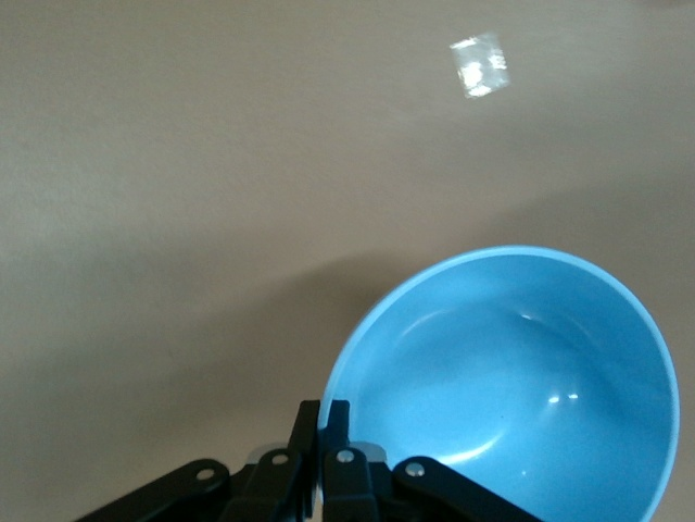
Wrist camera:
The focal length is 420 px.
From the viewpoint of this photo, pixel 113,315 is 25.3 cm away.
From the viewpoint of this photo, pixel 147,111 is 23.0 cm away.
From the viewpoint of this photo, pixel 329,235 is 25.3 cm away.
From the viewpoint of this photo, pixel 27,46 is 21.8 cm away.
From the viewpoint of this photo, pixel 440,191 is 25.4 cm away.
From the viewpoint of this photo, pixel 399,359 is 18.0 cm away.
